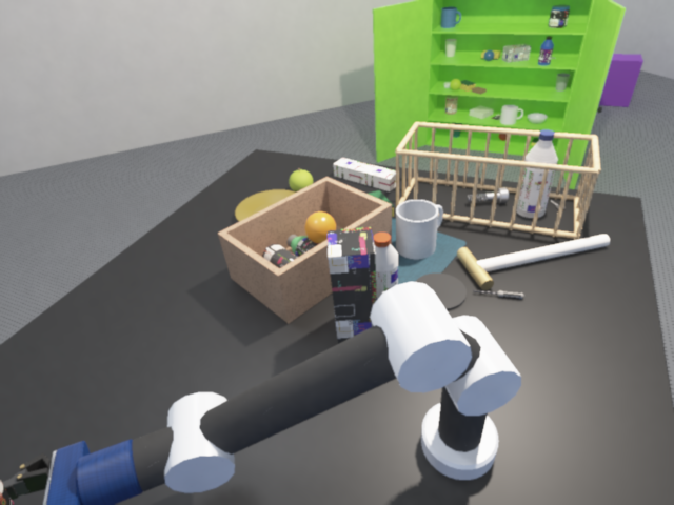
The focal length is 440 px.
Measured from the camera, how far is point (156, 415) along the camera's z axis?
0.696 metres

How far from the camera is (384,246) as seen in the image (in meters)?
0.781

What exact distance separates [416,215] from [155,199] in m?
2.043

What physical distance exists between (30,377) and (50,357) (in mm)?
46

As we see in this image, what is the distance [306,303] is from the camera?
2.769ft

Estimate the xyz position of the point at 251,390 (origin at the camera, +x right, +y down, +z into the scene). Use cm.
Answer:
(-9.8, 15.8, 50.0)

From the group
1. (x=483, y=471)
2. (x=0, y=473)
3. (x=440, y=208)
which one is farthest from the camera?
(x=440, y=208)

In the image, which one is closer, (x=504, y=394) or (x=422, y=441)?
(x=504, y=394)

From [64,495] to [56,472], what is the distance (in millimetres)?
39

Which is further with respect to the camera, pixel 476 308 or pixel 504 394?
pixel 476 308

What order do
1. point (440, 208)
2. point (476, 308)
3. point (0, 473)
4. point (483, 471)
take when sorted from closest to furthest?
point (483, 471) < point (0, 473) < point (476, 308) < point (440, 208)

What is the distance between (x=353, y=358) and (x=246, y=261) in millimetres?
439

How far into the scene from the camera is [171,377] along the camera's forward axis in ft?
2.470

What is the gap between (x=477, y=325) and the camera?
514mm

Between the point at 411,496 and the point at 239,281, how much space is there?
1.733ft

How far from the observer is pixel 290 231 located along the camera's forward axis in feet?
3.287

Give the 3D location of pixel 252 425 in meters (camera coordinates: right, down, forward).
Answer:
(-0.093, 0.190, 0.479)

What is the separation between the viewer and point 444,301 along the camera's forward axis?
837mm

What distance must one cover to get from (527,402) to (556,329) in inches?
6.73

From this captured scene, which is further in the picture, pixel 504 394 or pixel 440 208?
pixel 440 208

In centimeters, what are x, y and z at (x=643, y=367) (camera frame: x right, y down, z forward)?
(48.7, 18.3, 69.4)

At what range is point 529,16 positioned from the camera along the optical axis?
2.415 m

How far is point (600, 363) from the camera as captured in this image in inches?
27.80
